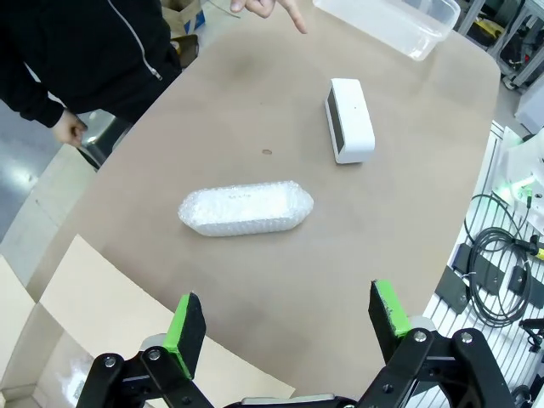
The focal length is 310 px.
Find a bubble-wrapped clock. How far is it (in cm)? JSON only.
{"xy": [246, 209], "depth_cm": 39.5}
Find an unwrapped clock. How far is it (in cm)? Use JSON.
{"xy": [350, 119], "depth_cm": 44.2}
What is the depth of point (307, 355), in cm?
41.5
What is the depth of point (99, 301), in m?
0.333
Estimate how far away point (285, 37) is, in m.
0.579
